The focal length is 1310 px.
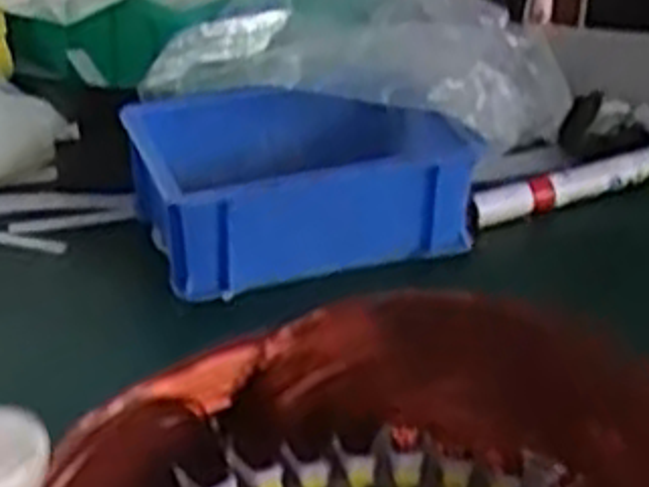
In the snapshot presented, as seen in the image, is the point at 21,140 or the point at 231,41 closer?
the point at 231,41

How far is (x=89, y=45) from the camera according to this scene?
0.68 m

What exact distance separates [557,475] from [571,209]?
40.9cm

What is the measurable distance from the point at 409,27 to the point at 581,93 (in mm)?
115

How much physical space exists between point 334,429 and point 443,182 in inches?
13.45

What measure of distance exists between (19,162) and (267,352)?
0.45 meters

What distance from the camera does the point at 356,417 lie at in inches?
9.69

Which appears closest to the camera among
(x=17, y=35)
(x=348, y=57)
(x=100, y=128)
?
(x=348, y=57)

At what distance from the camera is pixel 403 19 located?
64.1 cm

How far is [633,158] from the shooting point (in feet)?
2.17

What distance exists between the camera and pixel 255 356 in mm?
240

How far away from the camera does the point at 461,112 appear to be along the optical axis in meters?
0.58

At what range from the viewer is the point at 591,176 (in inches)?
25.60

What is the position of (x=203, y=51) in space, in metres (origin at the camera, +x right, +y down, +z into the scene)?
(-0.057, -0.089, 0.610)

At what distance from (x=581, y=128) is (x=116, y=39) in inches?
9.57

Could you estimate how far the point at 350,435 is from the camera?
249 mm

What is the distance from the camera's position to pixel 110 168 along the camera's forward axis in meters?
0.67

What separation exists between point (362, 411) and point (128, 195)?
1.385ft

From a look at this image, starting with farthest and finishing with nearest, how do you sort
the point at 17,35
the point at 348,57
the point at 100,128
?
1. the point at 17,35
2. the point at 100,128
3. the point at 348,57

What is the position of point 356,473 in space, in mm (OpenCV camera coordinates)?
(6, 44, 252)

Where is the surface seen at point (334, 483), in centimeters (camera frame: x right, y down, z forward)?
(0.2, 4.6, 25.0)

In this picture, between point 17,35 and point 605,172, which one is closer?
point 605,172
